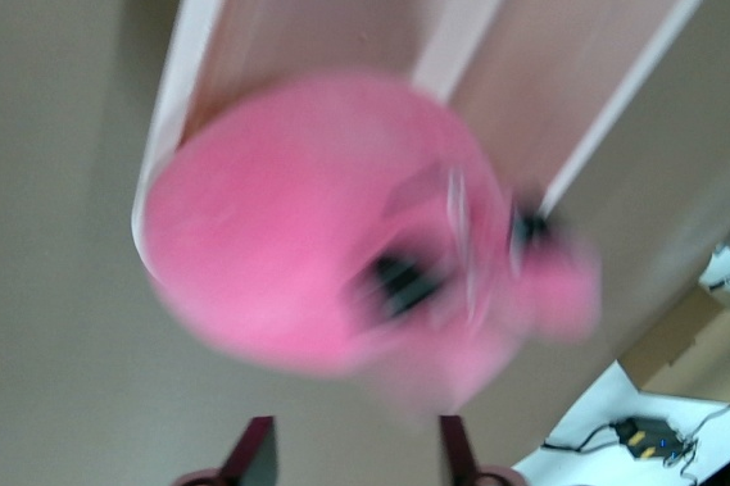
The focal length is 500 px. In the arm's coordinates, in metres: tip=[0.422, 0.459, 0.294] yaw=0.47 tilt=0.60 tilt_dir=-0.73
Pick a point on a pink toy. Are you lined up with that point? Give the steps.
Pink toy: at (327, 225)
Spot straight below the gripper: (312, 251)
Error right in the image ≈ 0.009 m
Error up in the image ≈ 0.010 m
Image right, in the arm's axes = (cos(yaw), sin(yaw)) = (cos(0.47), sin(0.47)) = (0.892, 0.453)
Image up, in the arm's axes = (-sin(yaw), cos(yaw)) = (-0.453, 0.892)
Move = error right × image right + error up × image up = 0.009 × (0.892, 0.453) + 0.010 × (-0.453, 0.892) = (0.003, 0.013) m
Target = tip + move = (0.422, 0.459) + (0.003, 0.013) = (0.425, 0.472) m
Distance to move = √(0.003² + 0.013²) = 0.013 m
Lined up (within 0.02 m)? 0.013 < 0.02, so yes
